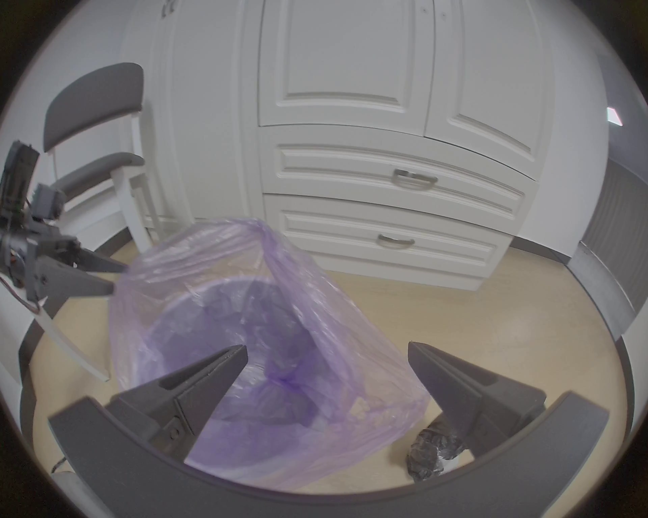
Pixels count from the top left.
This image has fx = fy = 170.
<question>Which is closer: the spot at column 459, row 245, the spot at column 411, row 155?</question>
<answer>spot at column 411, row 155</answer>
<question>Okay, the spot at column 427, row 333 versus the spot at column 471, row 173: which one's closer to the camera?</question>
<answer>spot at column 471, row 173</answer>
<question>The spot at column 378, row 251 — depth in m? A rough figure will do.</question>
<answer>0.52</answer>
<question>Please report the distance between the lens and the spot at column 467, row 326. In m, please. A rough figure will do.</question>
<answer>0.43</answer>
